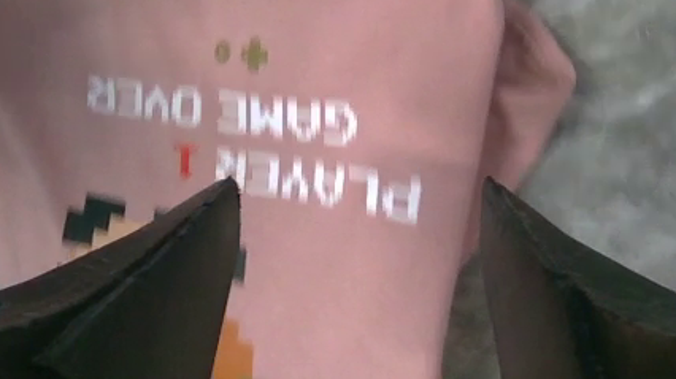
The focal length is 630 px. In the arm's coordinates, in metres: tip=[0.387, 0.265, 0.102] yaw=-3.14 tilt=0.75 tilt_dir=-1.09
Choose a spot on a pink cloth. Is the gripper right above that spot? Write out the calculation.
Pink cloth: pixel (329, 54)
Where the gripper would land: (426, 146)
Gap right in the image ≈ -0.034 m
Gap up in the image ≈ 0.026 m
Image right, in the arm's axes = (cos(yaw), sin(yaw)) = (cos(-3.14), sin(-3.14)) = (-1.000, -0.002)
Image up, in the arm's axes = (-sin(yaw), cos(yaw)) = (0.002, -1.000)
Move = gap right × image right + gap up × image up = -0.034 × (-1.000, -0.002) + 0.026 × (0.002, -1.000) = (0.034, -0.026) m
New position = tip + move = (0.387, 0.265) + (0.034, -0.026) = (0.421, 0.239) m
Distance to move = √(0.034² + (-0.026)²) = 0.043 m
Lined up (within 0.02 m)? 0.043 ≥ 0.02, so no
